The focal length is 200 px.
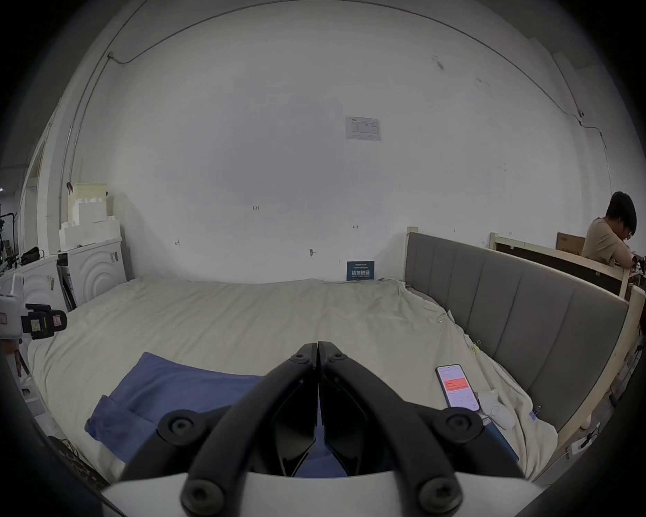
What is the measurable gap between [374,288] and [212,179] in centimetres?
120.2

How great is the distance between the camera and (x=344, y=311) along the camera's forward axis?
77.9cm

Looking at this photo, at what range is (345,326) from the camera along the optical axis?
0.67 meters

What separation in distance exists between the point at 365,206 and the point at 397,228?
0.833 ft

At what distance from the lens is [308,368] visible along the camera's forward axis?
0.08 metres

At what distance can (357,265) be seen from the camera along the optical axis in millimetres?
1225

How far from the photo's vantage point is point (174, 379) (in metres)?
0.36

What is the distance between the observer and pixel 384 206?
1.15m

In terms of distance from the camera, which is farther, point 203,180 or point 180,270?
point 180,270

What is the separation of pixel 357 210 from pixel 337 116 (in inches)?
24.71

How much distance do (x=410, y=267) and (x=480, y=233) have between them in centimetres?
79.1

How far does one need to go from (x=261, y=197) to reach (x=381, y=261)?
854mm

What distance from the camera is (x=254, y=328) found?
2.149ft

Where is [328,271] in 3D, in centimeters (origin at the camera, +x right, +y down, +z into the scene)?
(3.2, 8.5, 122.9)

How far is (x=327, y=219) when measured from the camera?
3.818ft

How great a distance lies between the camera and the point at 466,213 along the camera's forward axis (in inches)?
45.97

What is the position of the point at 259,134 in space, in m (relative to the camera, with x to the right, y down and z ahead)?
(-0.397, -0.778, 1.032)

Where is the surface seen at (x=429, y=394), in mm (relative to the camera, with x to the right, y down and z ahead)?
(252, 320, 347)

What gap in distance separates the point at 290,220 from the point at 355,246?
432 mm

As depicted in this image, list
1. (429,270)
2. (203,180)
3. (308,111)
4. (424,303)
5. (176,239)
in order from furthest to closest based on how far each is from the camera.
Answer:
(176,239) > (203,180) > (308,111) > (429,270) > (424,303)

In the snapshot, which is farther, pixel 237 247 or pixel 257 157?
pixel 237 247

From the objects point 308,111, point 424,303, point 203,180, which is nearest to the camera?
point 424,303
